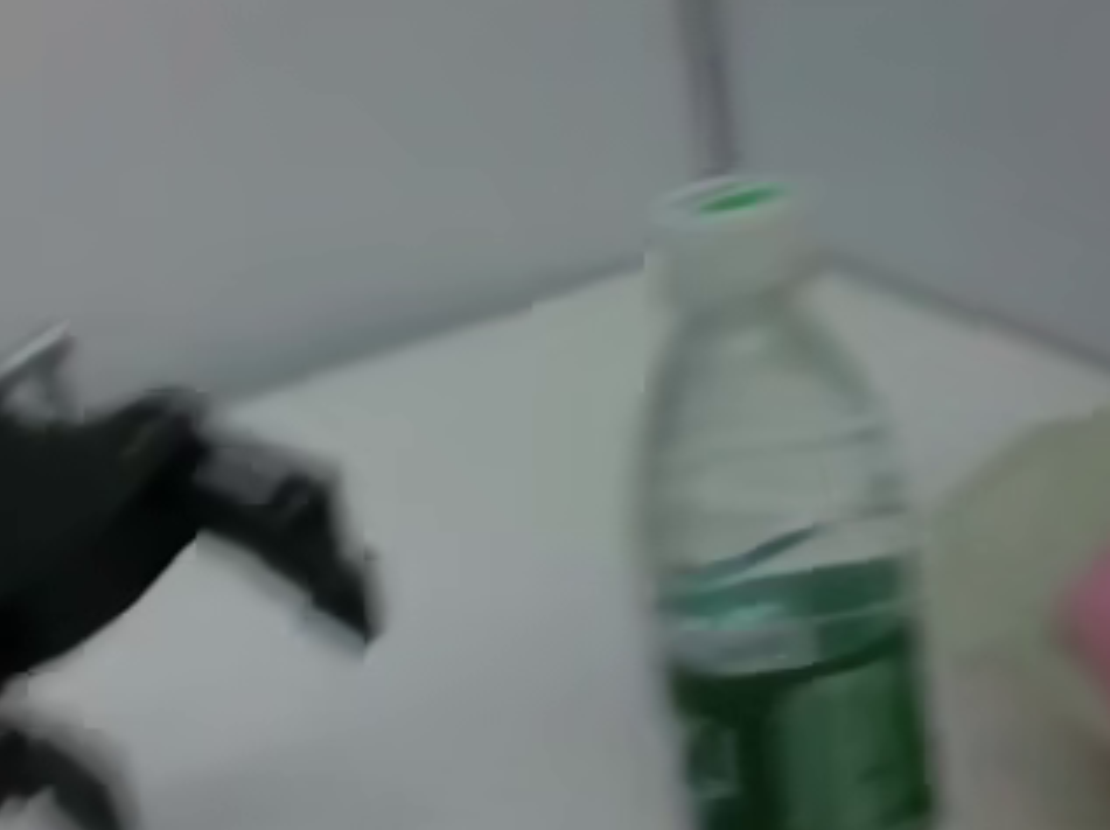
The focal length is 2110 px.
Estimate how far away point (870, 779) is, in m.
0.458
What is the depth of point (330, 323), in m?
0.980
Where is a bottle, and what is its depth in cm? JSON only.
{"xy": [779, 520], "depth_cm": 44.2}
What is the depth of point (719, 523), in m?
0.444
